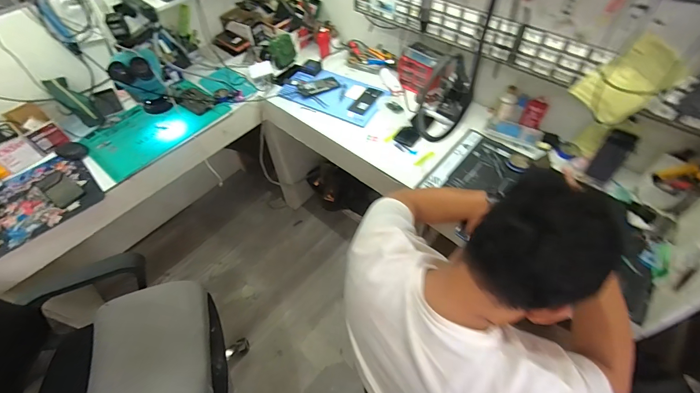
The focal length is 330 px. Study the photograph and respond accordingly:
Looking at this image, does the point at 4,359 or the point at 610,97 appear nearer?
the point at 610,97

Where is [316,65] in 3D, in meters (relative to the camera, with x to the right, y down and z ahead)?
(-0.136, -0.539, 1.350)

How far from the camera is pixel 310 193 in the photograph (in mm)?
1814

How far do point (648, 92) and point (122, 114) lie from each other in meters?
1.48

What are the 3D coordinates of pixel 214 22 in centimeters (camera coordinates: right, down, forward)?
(-61.8, -79.4, 149.7)

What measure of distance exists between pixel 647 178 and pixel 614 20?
58.4 cm

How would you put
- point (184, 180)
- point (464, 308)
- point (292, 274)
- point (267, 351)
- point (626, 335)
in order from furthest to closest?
point (184, 180)
point (292, 274)
point (267, 351)
point (626, 335)
point (464, 308)

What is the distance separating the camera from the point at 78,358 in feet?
3.19

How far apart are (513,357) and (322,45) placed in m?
1.30

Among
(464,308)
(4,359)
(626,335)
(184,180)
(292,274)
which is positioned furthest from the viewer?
(184,180)

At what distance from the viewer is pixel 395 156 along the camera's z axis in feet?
3.45

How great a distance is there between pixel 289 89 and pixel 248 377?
1.15m

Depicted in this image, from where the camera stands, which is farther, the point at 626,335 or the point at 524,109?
the point at 524,109

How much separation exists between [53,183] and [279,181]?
33.15 inches

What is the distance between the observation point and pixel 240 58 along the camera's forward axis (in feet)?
4.74

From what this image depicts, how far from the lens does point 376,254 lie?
0.59 meters

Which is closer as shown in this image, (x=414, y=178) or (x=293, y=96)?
(x=414, y=178)

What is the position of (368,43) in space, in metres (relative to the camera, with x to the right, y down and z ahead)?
(0.079, -0.659, 1.417)

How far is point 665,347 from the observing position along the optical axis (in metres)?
0.88

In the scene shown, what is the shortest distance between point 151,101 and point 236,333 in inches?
40.22

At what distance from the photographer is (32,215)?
0.93 m

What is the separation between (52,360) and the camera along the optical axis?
0.93 m

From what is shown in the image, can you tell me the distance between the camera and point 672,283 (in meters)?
0.75
